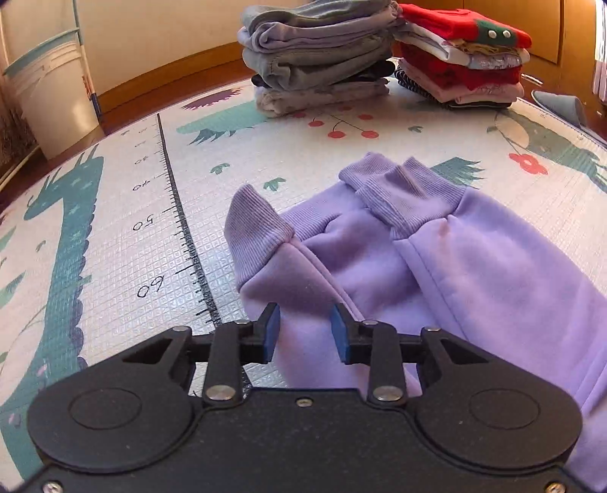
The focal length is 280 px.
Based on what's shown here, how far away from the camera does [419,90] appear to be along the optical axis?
448 mm

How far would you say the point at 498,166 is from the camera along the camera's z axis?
273mm

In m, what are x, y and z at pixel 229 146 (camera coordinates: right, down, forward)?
(-0.105, -0.138, 0.372)

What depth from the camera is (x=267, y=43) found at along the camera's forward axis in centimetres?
30.0

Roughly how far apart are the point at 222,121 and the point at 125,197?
0.730ft

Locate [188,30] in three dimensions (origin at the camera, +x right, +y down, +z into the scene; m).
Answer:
(-0.531, -0.982, 0.935)

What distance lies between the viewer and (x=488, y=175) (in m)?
0.263

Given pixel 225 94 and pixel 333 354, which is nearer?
pixel 333 354

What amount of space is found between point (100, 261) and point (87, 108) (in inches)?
36.93

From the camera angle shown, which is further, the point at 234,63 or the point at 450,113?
the point at 234,63

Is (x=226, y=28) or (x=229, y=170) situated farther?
(x=226, y=28)

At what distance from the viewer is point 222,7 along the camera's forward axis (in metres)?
0.929

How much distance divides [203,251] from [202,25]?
1.304 meters

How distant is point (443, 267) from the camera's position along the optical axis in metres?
0.150

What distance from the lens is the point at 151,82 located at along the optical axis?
100.4 cm

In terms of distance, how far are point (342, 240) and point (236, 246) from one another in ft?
0.226

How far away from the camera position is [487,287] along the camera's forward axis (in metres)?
0.141

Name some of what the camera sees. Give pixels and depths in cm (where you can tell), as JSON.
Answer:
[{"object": "play mat", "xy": [125, 243], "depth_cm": 25.6}, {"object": "lilac sweatshirt", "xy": [474, 273], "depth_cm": 14.7}, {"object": "white bin", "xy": [49, 95]}, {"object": "raised cuff", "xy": [254, 231], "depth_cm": 15.6}]
